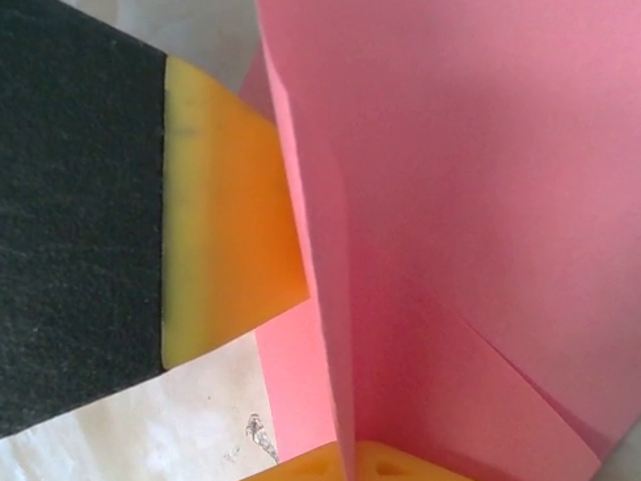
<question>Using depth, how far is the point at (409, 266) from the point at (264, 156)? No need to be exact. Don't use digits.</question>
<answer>thirty millimetres</answer>
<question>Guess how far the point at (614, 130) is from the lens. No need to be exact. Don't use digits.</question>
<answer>sixty-seven millimetres</answer>
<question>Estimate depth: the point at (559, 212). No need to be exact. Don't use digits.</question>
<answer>seventy millimetres</answer>
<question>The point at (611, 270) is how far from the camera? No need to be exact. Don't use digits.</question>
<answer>sixty-seven millimetres</answer>
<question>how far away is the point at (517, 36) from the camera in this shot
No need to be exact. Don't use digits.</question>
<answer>seventy-four millimetres</answer>
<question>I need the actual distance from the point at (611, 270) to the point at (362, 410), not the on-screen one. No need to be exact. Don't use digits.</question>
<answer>forty-seven millimetres</answer>
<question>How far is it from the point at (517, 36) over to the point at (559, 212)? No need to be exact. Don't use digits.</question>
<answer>twenty-six millimetres</answer>
